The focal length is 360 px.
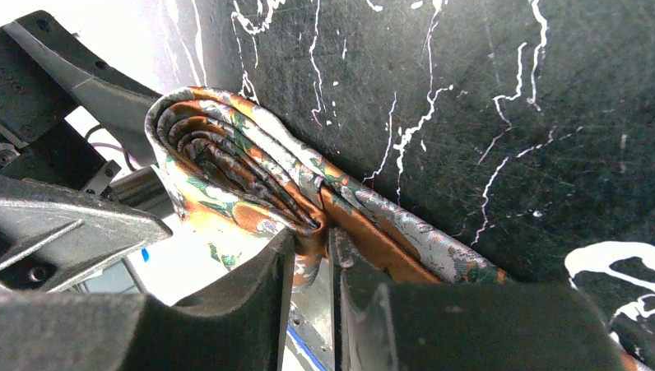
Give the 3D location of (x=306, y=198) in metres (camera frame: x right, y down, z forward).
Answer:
(-0.009, 0.005, 0.147)

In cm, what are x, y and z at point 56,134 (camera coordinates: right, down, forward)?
(-15.8, -3.0, 20.6)

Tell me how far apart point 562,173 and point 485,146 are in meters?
0.017

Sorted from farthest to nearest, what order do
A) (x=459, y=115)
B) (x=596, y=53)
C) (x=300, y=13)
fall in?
(x=300, y=13), (x=459, y=115), (x=596, y=53)

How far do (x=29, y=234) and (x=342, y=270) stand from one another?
0.149 meters

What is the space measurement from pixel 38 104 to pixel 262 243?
0.497ft

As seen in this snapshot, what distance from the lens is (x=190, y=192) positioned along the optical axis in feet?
0.521

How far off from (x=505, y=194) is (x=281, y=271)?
7.2 cm

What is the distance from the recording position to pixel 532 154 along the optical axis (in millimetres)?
77

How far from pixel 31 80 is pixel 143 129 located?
62 mm

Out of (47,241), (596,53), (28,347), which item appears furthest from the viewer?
(47,241)

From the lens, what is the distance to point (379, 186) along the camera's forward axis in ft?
0.405

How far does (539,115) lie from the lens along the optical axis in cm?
7.2

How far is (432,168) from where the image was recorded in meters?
0.101

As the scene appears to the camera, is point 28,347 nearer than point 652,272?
Yes

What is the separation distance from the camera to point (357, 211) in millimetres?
127

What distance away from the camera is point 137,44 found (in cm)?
27.7

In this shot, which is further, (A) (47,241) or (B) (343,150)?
(A) (47,241)

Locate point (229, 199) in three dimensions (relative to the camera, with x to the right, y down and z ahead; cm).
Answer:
(-4.1, 0.6, 15.0)

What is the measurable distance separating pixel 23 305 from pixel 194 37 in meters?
0.182

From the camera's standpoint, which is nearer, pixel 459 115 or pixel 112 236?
pixel 459 115

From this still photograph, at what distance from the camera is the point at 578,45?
62 mm

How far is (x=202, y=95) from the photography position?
6.84 inches
